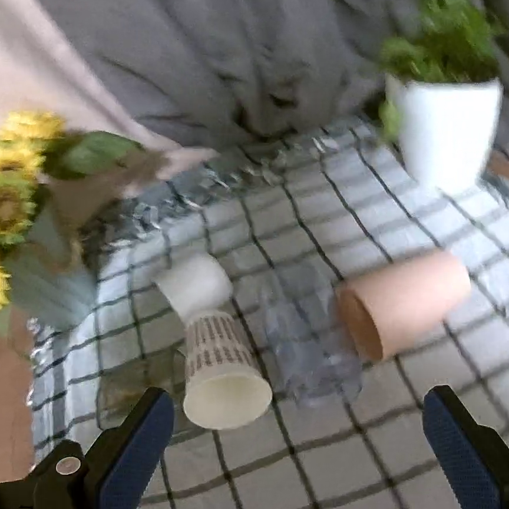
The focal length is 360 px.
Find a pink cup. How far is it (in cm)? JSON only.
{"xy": [395, 304], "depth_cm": 27.4}
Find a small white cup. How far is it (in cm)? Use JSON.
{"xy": [228, 392], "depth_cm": 27.2}
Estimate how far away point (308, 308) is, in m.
0.29
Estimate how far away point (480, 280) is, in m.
0.34
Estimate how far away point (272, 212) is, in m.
0.47
